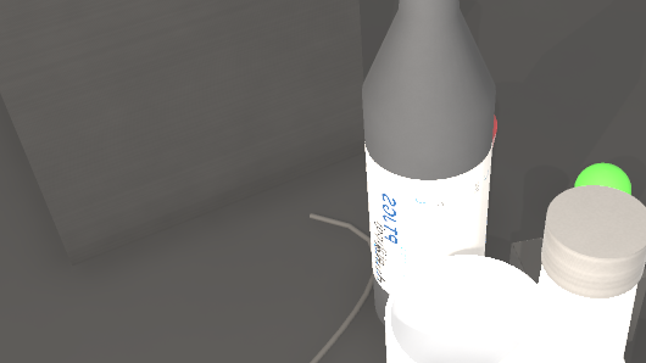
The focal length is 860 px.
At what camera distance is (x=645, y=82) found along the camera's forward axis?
30.93 inches

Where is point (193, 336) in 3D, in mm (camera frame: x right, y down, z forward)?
(-91, 109, 607)

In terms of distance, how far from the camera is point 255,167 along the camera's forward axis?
27.35 inches

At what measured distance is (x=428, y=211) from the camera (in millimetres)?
502

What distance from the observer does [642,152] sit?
0.713 meters

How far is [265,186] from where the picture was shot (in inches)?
28.02

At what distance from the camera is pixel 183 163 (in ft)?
2.164

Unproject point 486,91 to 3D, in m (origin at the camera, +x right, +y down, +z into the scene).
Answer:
(0.090, -0.049, 0.471)

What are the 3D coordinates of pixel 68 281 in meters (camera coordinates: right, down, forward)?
(-0.190, 0.076, 0.657)

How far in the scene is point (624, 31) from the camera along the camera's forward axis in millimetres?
851

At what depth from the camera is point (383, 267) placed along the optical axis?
1.828ft

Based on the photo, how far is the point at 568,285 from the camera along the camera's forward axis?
0.801ft
